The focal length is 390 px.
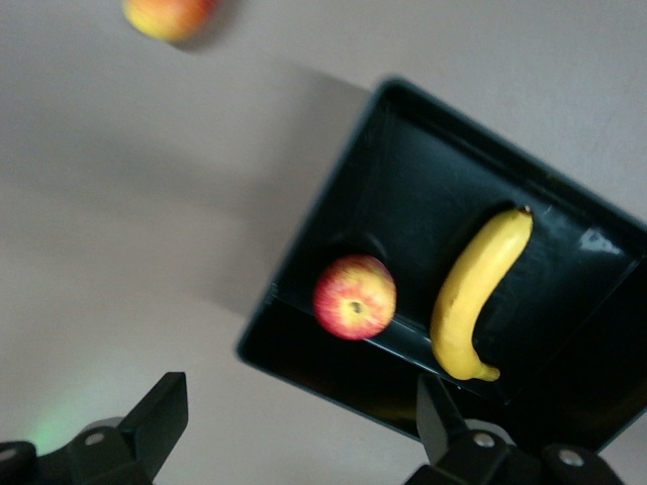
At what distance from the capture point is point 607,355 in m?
0.363

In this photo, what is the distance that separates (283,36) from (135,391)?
0.418 m

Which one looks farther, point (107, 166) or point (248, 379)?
point (248, 379)

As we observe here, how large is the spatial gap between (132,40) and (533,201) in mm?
377

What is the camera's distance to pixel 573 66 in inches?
12.52

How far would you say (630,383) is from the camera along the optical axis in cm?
33.3

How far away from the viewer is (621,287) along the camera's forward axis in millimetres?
379

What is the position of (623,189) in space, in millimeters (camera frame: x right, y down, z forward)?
(269, -52, 352)

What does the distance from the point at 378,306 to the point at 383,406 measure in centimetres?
9.8

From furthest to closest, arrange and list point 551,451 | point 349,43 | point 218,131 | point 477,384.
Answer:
point 477,384, point 218,131, point 349,43, point 551,451

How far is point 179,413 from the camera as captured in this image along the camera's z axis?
0.144 meters

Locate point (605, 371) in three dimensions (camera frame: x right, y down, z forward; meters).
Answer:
(0.256, 0.114, 0.357)

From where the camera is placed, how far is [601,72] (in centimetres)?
31.9

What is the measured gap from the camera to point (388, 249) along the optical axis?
1.255ft

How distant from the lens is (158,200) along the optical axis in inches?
14.78

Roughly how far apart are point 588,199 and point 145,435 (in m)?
0.303

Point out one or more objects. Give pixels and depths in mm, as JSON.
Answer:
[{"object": "box", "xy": [405, 182], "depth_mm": 358}]

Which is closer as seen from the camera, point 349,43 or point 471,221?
point 349,43
